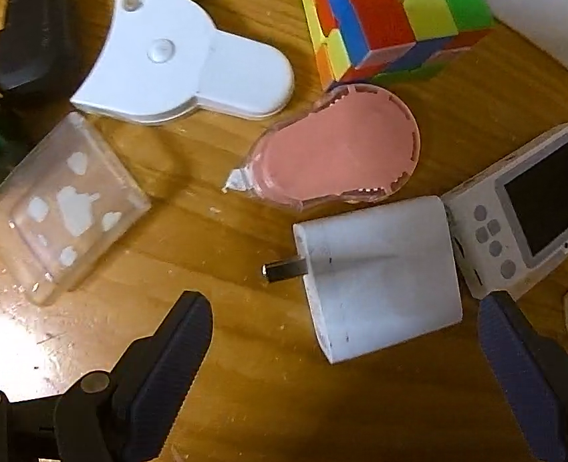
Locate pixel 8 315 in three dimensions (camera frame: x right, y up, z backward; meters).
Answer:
(-0.128, -0.042, -0.155)

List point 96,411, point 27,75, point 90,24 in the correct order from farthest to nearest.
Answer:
point 90,24
point 27,75
point 96,411

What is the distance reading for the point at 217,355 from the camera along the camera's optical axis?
0.167 m

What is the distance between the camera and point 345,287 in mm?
140

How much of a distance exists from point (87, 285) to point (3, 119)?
0.249ft

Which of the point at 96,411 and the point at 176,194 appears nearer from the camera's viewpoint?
the point at 96,411

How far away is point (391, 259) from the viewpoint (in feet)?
0.465

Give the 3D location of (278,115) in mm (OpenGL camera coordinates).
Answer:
(-3, 48, -165)

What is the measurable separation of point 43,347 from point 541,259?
0.225m

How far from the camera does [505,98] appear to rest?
0.581 ft

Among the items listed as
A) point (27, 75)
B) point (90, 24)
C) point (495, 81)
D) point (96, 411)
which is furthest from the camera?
point (495, 81)

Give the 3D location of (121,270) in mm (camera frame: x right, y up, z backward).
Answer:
(-68, -17, -161)

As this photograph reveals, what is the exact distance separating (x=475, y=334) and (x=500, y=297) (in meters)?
0.094

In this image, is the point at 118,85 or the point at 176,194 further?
the point at 176,194

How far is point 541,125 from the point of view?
0.180 metres

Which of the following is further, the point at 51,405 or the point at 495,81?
the point at 495,81

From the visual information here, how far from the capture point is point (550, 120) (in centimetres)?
18.1

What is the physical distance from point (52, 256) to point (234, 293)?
7.5 cm

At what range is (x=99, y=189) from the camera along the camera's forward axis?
14.1cm

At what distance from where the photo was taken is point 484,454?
18.4 centimetres

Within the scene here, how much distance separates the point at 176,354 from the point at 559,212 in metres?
0.167

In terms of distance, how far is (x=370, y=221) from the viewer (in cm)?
14.1

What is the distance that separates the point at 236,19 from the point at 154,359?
0.142 meters
